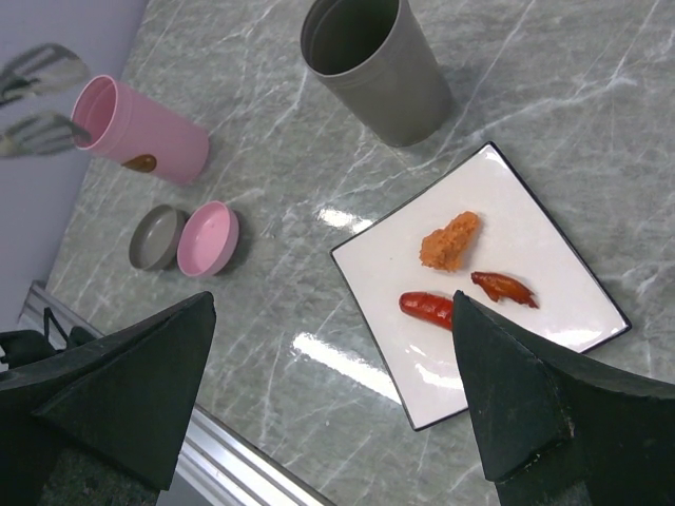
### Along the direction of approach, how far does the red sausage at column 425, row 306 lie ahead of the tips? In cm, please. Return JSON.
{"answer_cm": 14.1}

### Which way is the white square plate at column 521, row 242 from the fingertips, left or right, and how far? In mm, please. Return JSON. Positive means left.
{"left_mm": -173}

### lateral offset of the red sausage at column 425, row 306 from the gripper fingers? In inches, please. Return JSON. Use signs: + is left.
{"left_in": -3.3}

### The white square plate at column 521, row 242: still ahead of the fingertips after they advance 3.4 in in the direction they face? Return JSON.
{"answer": true}

